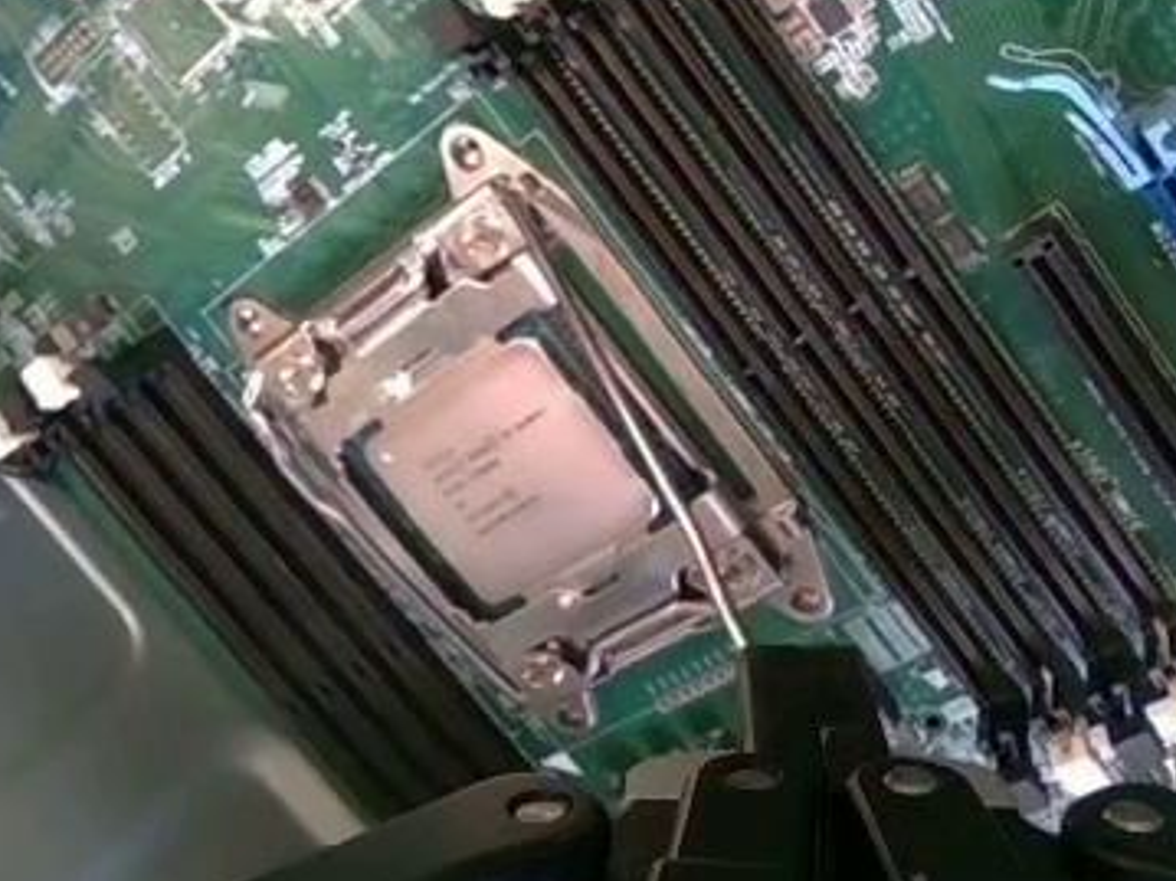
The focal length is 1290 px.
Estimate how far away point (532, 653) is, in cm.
23.7
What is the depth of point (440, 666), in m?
0.251
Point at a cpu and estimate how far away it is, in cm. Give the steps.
Location: (515, 483)
Edges: (437, 380), (579, 564)
Span in pixels = sqrt((579 - 437)^2 + (564 - 380)^2) = 232 px
Real span ≈ 4.0 cm
Depth = focal length * real span / span in pixels = 1290 * 4.0 / 232 = 22.2 cm
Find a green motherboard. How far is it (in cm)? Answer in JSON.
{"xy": [247, 93], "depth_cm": 21.5}
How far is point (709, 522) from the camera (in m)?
0.216
